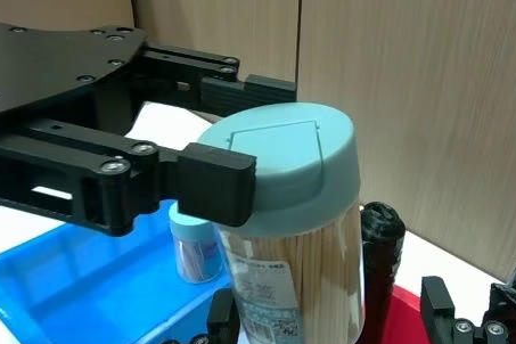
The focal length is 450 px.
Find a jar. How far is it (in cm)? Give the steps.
Pixel: (294, 256)
Endpoints: (225, 251), (359, 221)
Span in the image = sqrt((359 - 225)**2 + (251 - 221)**2) = 137 px
Physical span ~ 4.2 cm
Distance = focal length * physical span / span in the image = 450 * 4.2 / 137 = 13.8 cm
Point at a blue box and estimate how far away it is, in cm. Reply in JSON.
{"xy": [89, 300], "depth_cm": 44.5}
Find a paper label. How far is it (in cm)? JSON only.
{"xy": [271, 317], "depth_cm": 14.4}
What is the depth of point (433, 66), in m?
0.48
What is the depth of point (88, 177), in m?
0.12
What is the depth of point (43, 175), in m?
0.12
